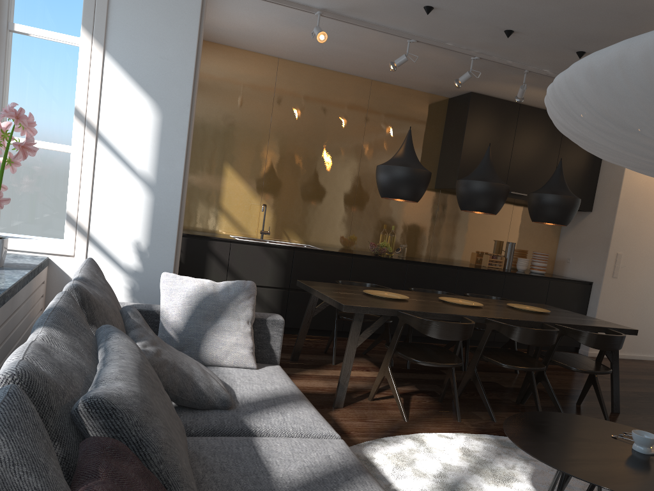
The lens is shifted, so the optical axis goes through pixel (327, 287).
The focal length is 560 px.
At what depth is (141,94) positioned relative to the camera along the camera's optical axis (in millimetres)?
2942

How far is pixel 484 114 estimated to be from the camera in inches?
247

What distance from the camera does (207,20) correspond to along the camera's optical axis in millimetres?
5034

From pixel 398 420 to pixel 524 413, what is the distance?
1207mm

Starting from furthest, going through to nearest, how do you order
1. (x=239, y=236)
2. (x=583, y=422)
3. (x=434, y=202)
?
1. (x=434, y=202)
2. (x=239, y=236)
3. (x=583, y=422)

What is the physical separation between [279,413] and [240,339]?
624 mm

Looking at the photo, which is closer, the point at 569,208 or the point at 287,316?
the point at 569,208

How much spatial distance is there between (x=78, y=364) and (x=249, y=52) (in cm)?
524

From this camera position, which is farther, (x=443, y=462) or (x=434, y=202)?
(x=434, y=202)

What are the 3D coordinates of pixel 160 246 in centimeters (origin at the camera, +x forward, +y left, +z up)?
(309, 91, 23)

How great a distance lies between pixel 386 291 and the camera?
4491 millimetres

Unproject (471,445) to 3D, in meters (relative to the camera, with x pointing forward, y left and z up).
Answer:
(3.30, -0.84, -0.92)

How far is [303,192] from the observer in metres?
6.23

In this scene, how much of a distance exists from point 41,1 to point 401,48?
18178 millimetres

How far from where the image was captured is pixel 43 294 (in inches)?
113

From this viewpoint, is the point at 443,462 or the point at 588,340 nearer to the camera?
the point at 443,462

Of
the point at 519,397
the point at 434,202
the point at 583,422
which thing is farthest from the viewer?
the point at 434,202

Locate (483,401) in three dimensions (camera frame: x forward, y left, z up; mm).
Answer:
(3929, -1086, -786)

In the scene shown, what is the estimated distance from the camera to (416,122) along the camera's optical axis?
21.4ft

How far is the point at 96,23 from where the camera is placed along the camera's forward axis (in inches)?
111

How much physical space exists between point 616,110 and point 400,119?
540 centimetres

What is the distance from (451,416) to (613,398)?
1564 mm

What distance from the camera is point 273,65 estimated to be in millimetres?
5905
